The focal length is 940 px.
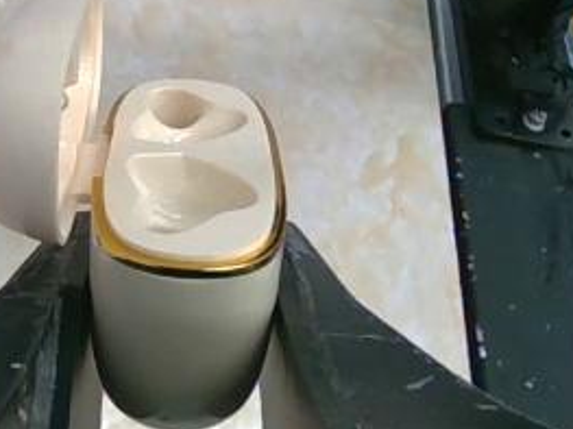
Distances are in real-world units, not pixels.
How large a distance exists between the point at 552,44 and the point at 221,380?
50.6cm

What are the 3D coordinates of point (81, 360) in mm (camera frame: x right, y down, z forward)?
(-23, 16, 106)

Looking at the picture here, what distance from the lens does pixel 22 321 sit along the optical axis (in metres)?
0.098

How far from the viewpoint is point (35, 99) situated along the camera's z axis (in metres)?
0.112

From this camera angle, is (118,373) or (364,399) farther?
(118,373)

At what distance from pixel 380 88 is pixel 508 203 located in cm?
9.4

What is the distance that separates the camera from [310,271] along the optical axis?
120mm

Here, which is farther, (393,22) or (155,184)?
(393,22)

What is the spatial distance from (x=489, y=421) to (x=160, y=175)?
0.052m

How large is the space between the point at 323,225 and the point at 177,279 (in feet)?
1.234

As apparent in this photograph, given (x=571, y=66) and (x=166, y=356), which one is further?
(x=571, y=66)

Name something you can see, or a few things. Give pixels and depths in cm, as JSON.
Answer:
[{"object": "charging case", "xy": [184, 225], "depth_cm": 10.9}]

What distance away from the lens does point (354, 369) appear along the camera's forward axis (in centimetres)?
9.1

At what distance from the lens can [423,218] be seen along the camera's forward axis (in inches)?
19.77

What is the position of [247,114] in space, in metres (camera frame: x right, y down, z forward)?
(-0.006, -0.014, 0.128)

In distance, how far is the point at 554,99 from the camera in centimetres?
56.3

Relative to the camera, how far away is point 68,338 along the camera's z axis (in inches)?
3.92

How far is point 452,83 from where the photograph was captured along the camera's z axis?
0.557 m
